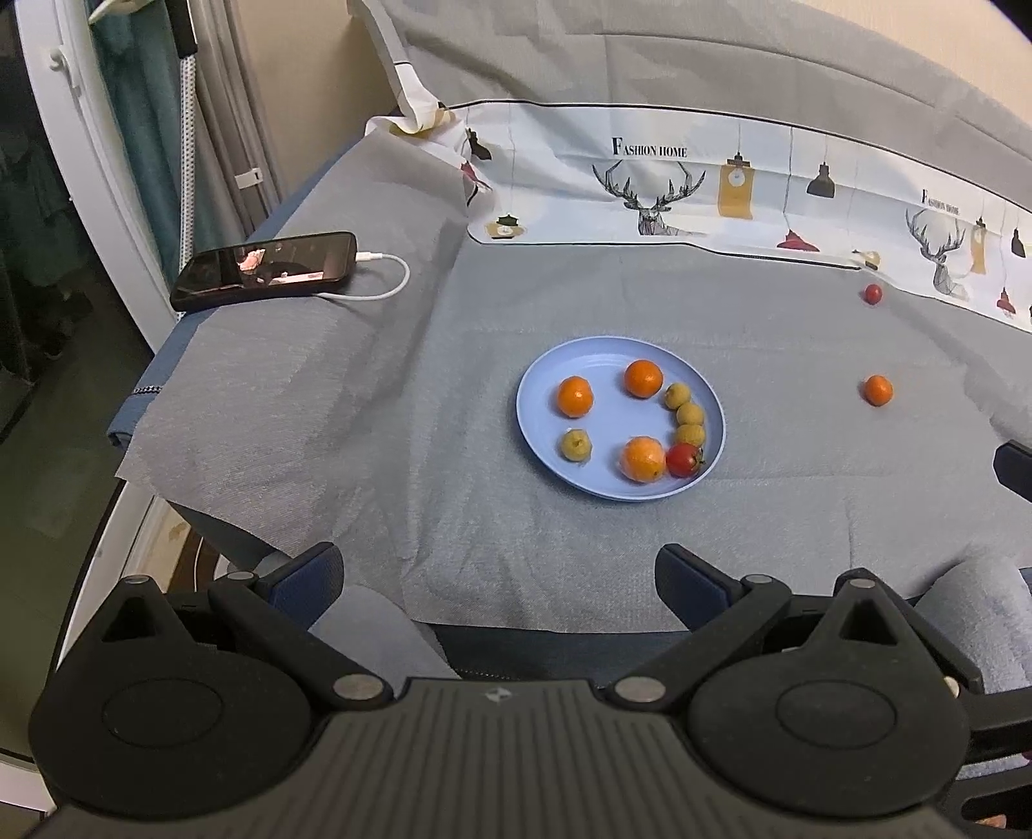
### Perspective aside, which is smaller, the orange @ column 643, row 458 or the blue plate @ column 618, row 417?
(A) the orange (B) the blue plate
A

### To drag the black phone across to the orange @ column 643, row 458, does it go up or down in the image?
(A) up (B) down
B

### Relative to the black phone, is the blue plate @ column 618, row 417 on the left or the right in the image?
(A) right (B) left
A

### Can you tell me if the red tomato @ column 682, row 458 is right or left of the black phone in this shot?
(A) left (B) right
B

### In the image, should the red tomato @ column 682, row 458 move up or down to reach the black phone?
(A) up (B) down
A

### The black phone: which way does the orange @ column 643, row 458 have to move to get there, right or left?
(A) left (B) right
A

